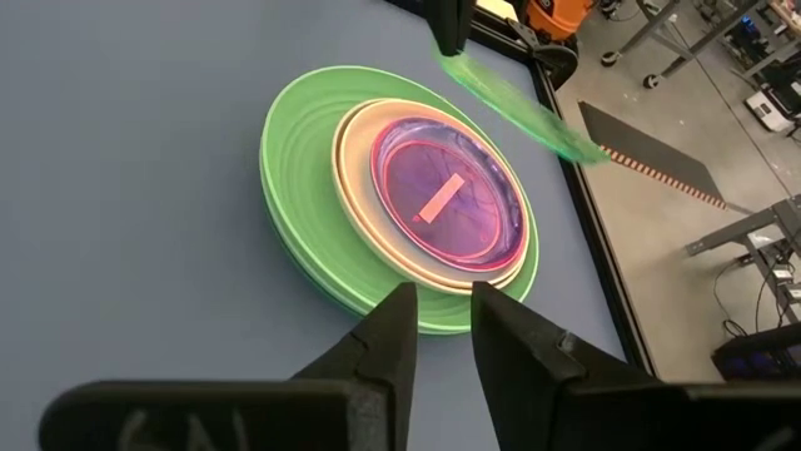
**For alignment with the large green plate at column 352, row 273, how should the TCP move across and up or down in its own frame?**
4.3cm left, then 6.6cm down

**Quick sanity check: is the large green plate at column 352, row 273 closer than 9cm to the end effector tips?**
No

